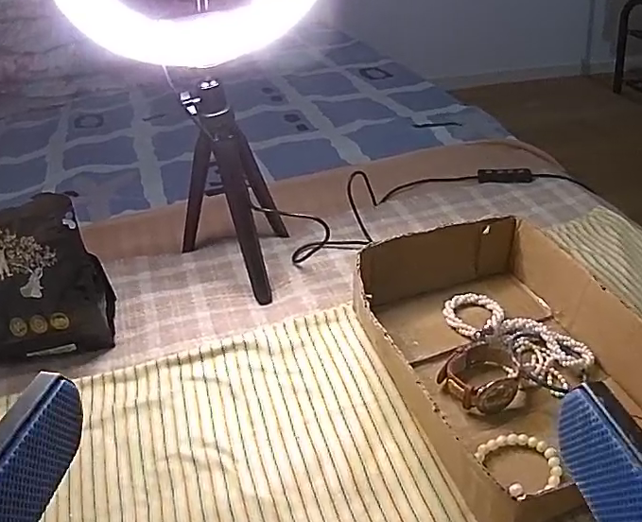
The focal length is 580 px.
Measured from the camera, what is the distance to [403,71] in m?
1.190

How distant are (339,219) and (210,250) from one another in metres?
0.147

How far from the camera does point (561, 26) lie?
200.0cm

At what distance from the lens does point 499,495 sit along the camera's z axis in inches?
11.33

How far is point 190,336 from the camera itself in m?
0.499

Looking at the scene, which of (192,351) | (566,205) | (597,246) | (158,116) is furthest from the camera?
(158,116)

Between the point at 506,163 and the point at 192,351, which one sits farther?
the point at 506,163

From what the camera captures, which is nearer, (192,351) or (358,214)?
(192,351)

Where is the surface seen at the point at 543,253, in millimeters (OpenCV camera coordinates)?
(194, -4, 486)

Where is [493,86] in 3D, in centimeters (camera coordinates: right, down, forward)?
(63.9, -63.7, 202.5)

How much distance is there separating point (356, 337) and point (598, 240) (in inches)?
11.25

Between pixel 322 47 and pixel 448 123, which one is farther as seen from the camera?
pixel 322 47

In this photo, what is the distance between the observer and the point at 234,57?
468mm

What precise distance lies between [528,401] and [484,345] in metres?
0.056

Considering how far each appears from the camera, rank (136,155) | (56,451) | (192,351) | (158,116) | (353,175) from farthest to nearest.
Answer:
(158,116)
(136,155)
(353,175)
(192,351)
(56,451)

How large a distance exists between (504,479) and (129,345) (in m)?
0.329

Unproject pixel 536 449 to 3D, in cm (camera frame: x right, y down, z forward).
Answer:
(14.6, 13.0, 36.5)

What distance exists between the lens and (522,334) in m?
0.446

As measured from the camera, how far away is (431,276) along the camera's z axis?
51.5cm

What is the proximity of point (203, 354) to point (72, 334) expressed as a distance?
0.383 ft

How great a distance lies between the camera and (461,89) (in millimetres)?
2020

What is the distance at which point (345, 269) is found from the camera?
571mm

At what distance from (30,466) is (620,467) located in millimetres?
100
